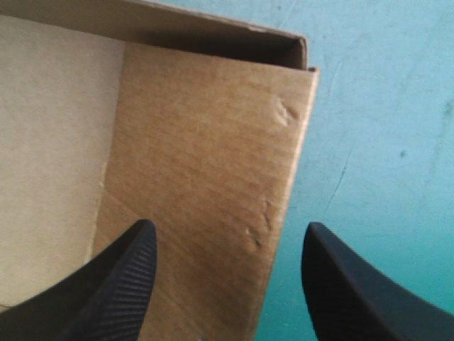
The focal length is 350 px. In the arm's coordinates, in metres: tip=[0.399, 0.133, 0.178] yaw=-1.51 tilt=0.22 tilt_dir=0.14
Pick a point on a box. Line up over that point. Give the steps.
Box: pixel (183, 150)
Where the gripper would land: (230, 246)
Offset right in the picture: about -0.020 m
Offset up in the picture: about 0.030 m
Picture right, in the arm's axes = (cos(yaw), sin(yaw)) = (cos(-1.51), sin(-1.51)) = (0.061, -0.998)
Picture up, in the arm's axes = (-sin(yaw), cos(yaw)) = (0.998, 0.061)
Move = offset right * picture right + offset up * picture up = -0.020 * (0.061, -0.998) + 0.030 * (0.998, 0.061) = (0.029, 0.022) m
New position = tip + move = (0.399, 0.133) + (0.029, 0.022) = (0.428, 0.155) m
Distance to move = sqrt(0.029^2 + 0.022^2) = 0.036 m
Already lined up (within 0.02 m)? 0.036 >= 0.02, so no
